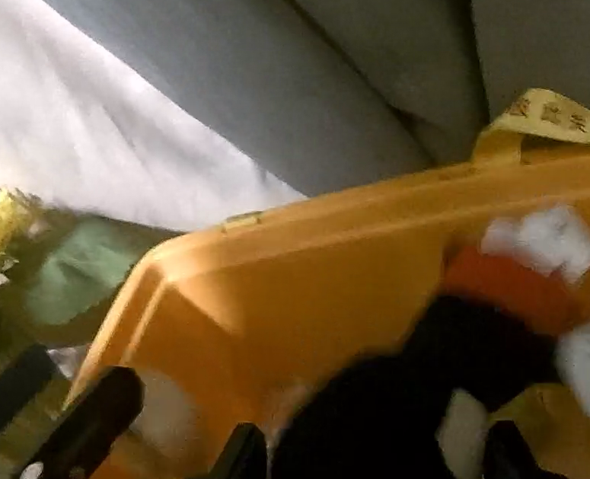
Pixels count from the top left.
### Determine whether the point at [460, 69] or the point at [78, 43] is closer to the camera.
point at [460, 69]

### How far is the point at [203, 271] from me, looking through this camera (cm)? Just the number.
26.5

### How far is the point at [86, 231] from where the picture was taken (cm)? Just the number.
31.6

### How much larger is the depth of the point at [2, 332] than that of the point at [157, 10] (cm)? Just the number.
10.5

